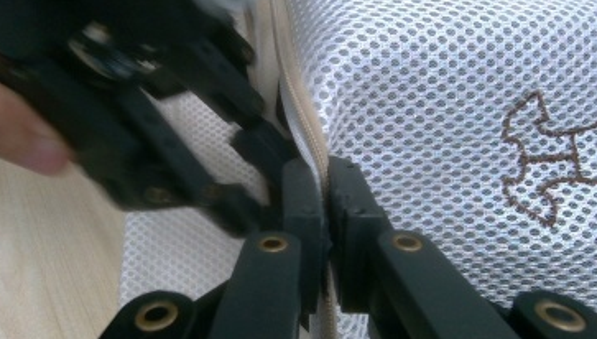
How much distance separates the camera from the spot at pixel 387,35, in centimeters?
12.5

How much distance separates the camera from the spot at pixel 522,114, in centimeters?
14.7

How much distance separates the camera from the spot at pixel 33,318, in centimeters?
17.0

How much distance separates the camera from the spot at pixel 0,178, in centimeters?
18.8

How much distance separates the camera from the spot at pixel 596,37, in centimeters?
14.5

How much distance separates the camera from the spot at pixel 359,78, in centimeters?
12.4

